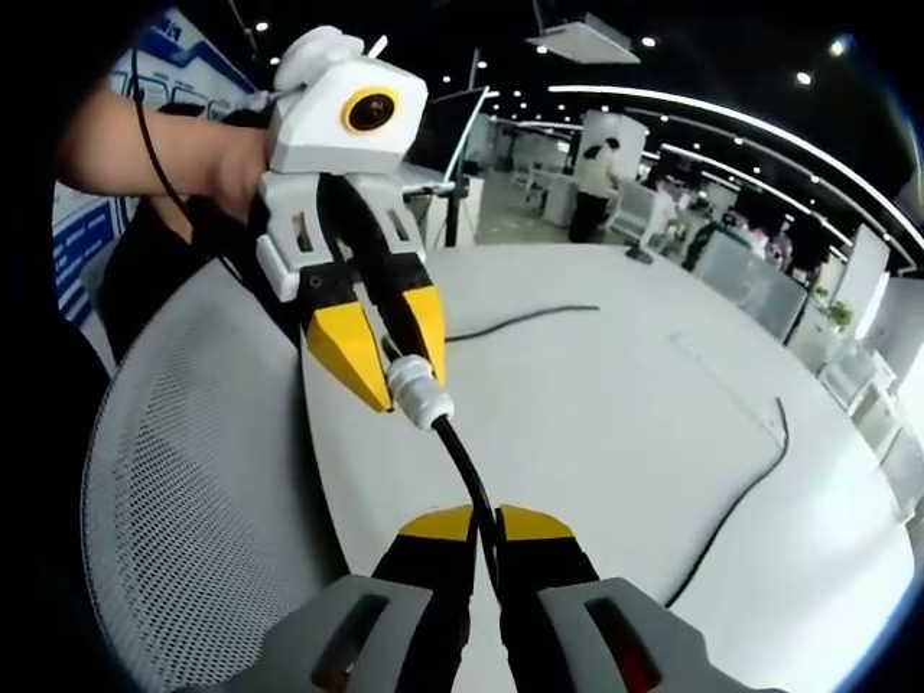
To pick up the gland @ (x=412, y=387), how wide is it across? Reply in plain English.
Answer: Roughly 20 mm.
